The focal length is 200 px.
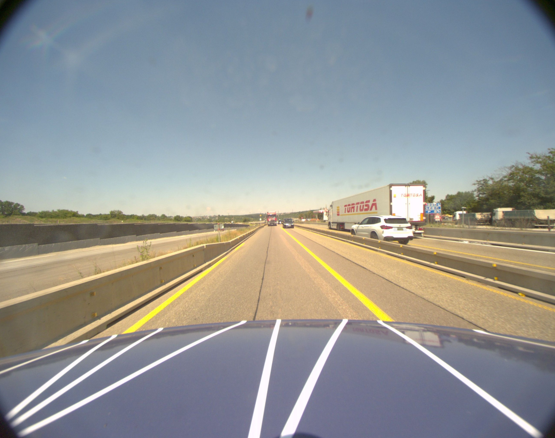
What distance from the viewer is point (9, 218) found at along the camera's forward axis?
67950 millimetres

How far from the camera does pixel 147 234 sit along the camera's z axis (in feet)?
176

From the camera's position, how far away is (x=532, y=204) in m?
34.4

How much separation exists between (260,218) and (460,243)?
121 ft

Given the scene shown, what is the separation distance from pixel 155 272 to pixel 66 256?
31555 millimetres

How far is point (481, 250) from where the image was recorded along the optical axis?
10.0 metres

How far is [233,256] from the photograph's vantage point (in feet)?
30.9

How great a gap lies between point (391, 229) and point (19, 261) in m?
37.5

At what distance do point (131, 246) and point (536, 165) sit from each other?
73508mm

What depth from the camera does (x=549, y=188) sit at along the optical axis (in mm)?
34146

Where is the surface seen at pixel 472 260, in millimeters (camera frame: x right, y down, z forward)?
(7881, 1669, 7853)

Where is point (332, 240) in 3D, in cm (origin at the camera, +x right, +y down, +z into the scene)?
(426, 167, 1527)

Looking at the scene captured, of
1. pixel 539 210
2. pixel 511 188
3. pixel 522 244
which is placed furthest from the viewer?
pixel 511 188

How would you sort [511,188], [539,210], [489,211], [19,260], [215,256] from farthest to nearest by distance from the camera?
[489,211] > [511,188] > [539,210] > [19,260] > [215,256]

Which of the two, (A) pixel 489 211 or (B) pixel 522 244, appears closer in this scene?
(B) pixel 522 244

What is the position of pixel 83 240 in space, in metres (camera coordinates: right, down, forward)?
(-35.34, 3.93, 35.95)

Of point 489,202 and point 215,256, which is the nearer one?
point 215,256

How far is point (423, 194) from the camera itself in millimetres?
13407

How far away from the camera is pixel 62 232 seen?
1291 inches

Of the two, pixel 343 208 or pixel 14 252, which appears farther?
pixel 14 252

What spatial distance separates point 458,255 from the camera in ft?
29.6

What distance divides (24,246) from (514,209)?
83039 millimetres

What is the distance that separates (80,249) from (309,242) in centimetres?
3909
